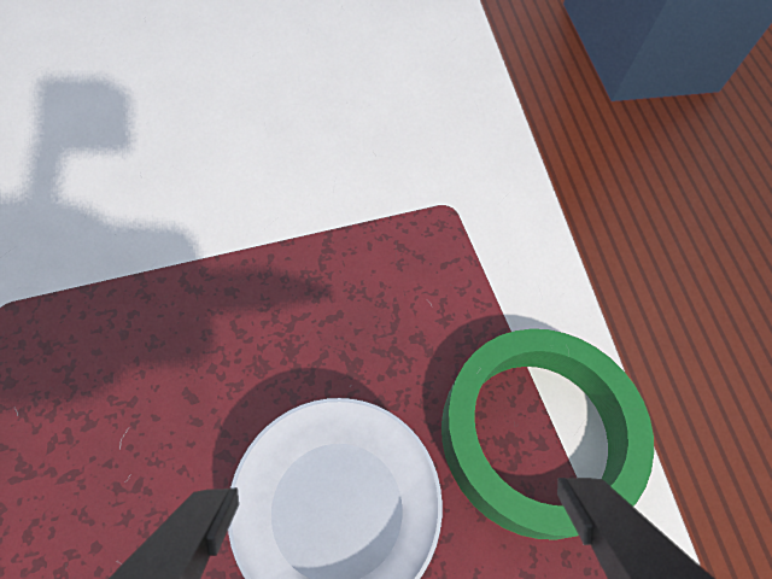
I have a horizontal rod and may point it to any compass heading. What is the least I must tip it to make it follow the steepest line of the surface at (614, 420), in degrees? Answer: 90
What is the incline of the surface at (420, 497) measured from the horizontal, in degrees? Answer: 62
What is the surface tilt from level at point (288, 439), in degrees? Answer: 62
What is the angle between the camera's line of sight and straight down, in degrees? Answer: 28
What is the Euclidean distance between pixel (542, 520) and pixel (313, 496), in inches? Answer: 4.2
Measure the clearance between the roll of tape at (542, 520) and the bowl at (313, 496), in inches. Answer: 0.6
